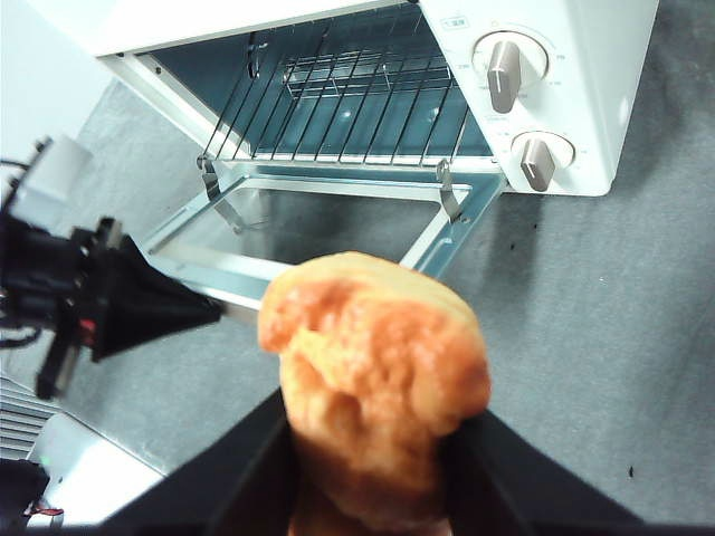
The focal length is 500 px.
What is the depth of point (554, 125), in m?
0.28
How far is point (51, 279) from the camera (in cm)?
32.2
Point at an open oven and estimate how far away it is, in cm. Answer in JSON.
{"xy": [581, 67], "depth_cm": 23.8}
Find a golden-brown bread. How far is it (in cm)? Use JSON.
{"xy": [374, 374], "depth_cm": 8.5}
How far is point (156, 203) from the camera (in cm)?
63.6
